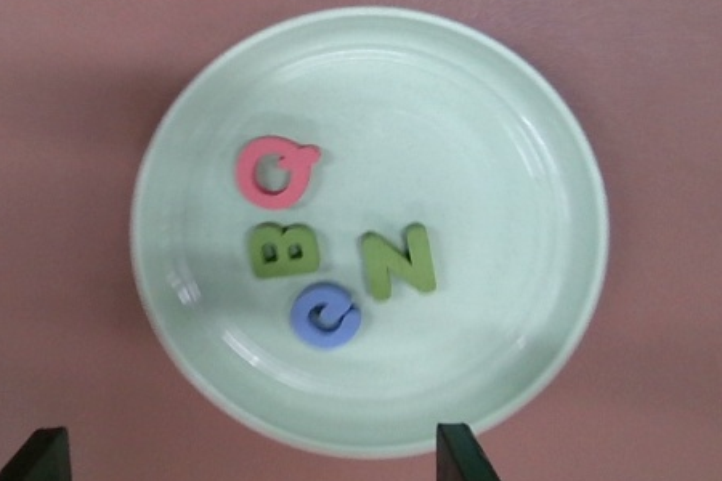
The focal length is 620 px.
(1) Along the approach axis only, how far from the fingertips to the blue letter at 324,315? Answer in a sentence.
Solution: For the fingertips to be even with the blue letter at 324,315, the arm must advance 12.3 cm.
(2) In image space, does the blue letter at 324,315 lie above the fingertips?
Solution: Yes.
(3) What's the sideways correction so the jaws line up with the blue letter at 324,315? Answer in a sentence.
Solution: The lateral shift required before the jaws line up with the blue letter at 324,315 is 2.6 cm right.
